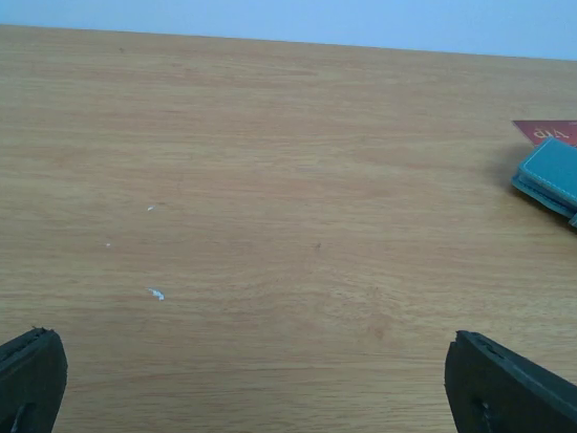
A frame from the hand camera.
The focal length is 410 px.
> Do we move right or left to line up with the card holder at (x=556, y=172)? Reply in plain English.
Right for the card holder.
> gripper pushed 10 cm where it points... still short of the card holder?
yes
> Euclidean distance, fingertips → the red VIP card? Roughly is fine. Reply in plain English.
Something like 38 cm.
